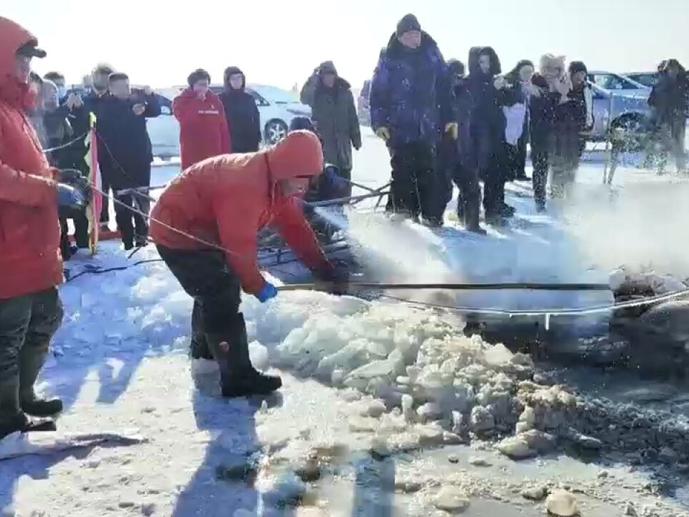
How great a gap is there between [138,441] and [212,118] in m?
5.63

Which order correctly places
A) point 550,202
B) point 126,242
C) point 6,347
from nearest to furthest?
point 6,347, point 126,242, point 550,202

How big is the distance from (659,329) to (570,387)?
991 mm

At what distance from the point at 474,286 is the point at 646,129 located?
434 inches

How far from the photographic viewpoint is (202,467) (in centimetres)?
348

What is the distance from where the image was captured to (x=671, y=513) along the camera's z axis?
3.07 meters

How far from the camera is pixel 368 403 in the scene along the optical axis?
4.12 m

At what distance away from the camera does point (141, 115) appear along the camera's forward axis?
870 cm

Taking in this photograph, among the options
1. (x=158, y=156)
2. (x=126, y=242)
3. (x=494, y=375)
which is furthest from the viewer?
(x=158, y=156)

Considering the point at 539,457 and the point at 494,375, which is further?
the point at 494,375

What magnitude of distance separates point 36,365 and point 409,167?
528 centimetres

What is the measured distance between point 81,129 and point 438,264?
4127 millimetres

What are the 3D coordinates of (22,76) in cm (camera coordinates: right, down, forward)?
(-143, -81, 348)

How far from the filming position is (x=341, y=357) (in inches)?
184

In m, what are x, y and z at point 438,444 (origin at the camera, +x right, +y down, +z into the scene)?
(0.43, 0.86, 3.71)

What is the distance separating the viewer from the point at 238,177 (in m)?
4.14

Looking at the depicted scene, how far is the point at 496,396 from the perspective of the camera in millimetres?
3972

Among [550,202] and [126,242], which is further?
[550,202]

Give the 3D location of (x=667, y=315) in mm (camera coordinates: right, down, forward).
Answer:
(2011, 356, 5097)

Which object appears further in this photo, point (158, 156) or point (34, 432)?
point (158, 156)

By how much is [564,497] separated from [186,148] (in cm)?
669

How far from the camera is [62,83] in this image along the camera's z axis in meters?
10.1

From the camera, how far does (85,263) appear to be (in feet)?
25.8
